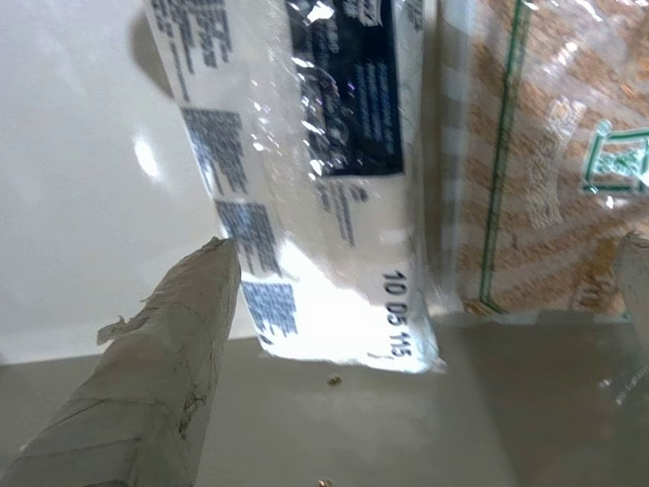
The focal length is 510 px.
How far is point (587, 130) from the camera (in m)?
0.194
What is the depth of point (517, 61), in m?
0.180
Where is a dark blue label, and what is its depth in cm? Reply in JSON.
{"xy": [342, 28], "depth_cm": 16.2}
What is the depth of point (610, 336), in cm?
28.7
